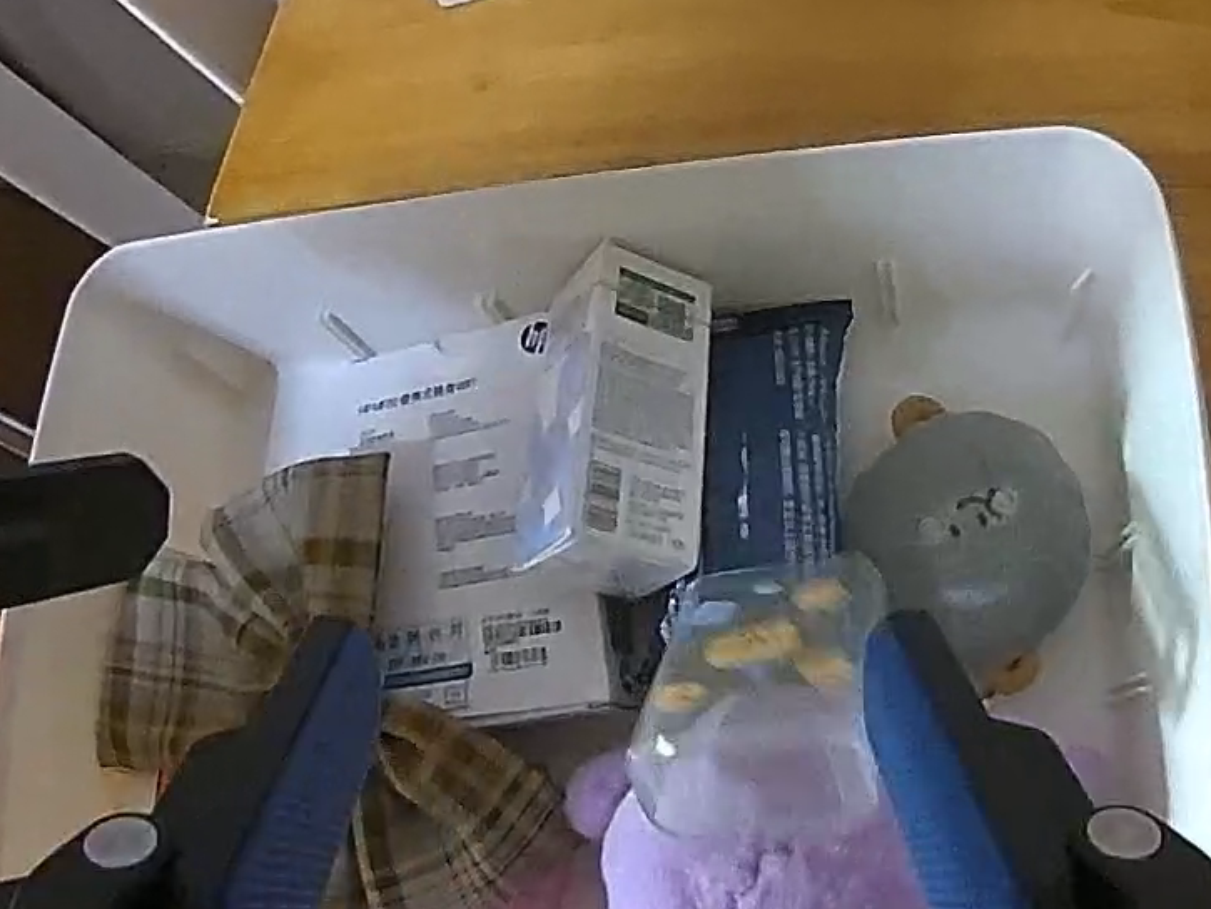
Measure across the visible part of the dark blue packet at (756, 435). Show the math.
Actual size ≈ 3.3 cm
Edge pixels: (706, 434), (837, 439)
Apparent size = sqrt((837 - 706)^2 + (439 - 434)^2) = 131 px
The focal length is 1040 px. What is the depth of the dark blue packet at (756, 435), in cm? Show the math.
Depth = focal length * actual size / apparent size = 1040 * 3.3 / 131 = 26.2 cm
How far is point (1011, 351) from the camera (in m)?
0.275
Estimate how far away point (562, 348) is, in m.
0.271
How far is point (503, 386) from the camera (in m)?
0.293
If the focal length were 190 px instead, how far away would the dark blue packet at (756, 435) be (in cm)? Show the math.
Depth = focal length * actual size / apparent size = 190 * 3.3 / 131 = 4.8 cm
